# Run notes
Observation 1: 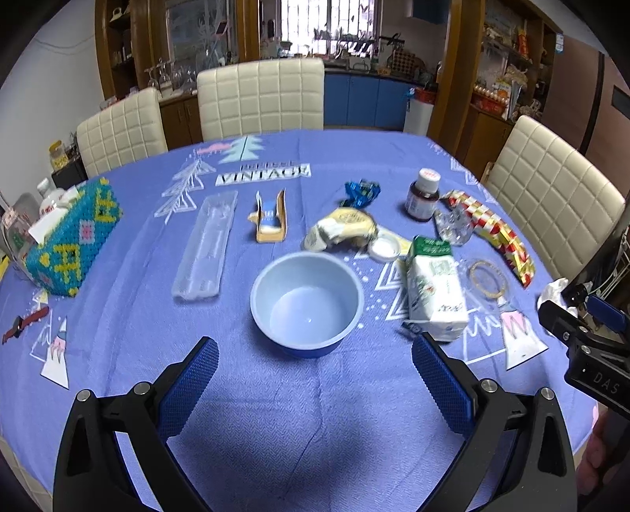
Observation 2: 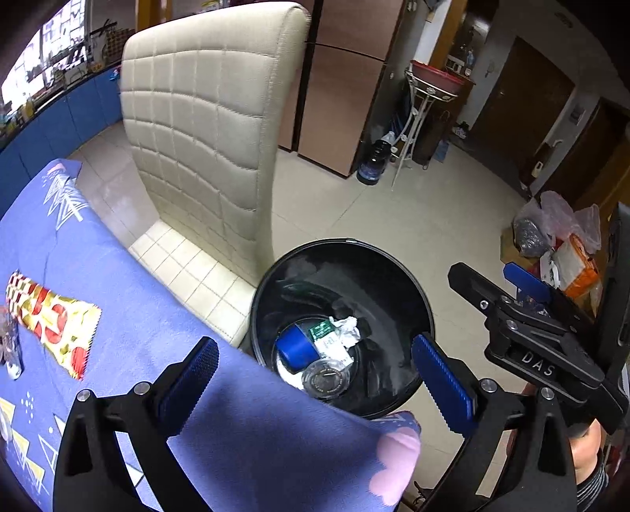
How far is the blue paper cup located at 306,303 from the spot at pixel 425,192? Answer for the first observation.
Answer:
The distance separating the blue paper cup located at 306,303 and the spot at pixel 425,192 is roughly 0.212 m.
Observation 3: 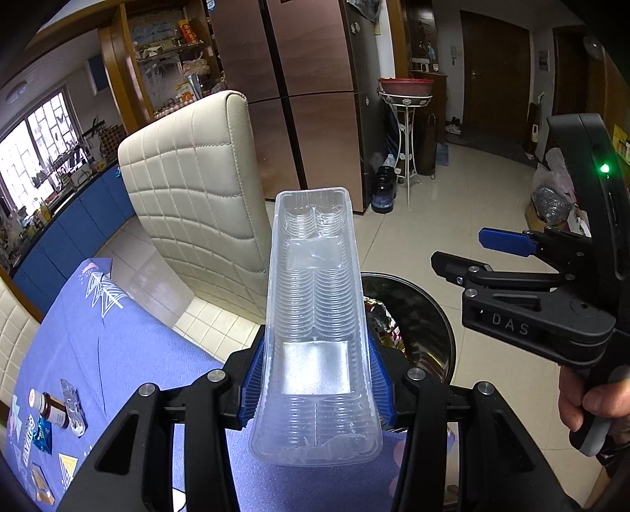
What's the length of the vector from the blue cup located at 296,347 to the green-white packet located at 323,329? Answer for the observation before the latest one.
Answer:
Measured in 3D, the distance from the blue cup located at 296,347 to the green-white packet located at 323,329 is 0.078 m.
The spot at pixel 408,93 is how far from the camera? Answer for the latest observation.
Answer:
The camera sees the spot at pixel 408,93 at a depth of 1.004 m.
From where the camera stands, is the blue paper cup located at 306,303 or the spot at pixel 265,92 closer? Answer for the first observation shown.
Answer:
Between the blue paper cup located at 306,303 and the spot at pixel 265,92, the lens is nearest to the blue paper cup located at 306,303.
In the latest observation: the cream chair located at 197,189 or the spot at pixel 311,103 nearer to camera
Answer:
Of the cream chair located at 197,189 and the spot at pixel 311,103, the one in front from the camera's view is the cream chair located at 197,189.
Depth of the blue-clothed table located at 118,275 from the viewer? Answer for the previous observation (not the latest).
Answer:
The blue-clothed table located at 118,275 sits 0.170 m from the camera.
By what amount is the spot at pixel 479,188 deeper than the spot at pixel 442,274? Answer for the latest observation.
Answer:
The offset in depth of the spot at pixel 479,188 relative to the spot at pixel 442,274 is 1.460 m.
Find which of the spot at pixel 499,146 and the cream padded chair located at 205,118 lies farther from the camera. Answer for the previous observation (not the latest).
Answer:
Between the spot at pixel 499,146 and the cream padded chair located at 205,118, the object deeper in the scene is the spot at pixel 499,146.
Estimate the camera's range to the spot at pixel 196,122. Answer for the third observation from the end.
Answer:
The range from the camera to the spot at pixel 196,122 is 1.115 m.
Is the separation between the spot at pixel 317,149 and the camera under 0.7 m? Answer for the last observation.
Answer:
no
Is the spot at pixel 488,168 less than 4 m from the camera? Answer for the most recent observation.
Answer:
yes
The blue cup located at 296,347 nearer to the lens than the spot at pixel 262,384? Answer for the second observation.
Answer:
no
